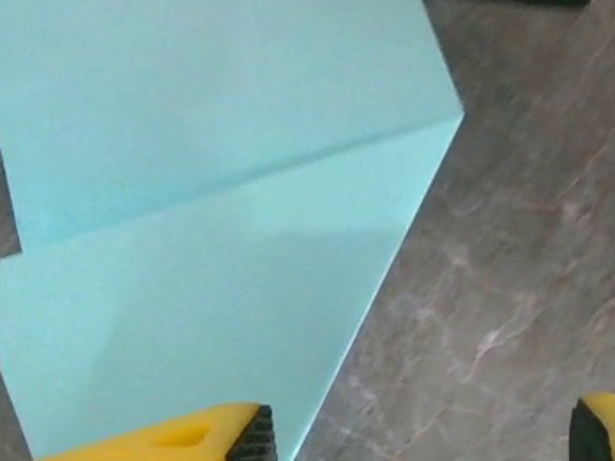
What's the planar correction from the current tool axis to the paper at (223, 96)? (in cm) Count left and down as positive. (3.7, -2.8)
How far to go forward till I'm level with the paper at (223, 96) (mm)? 58
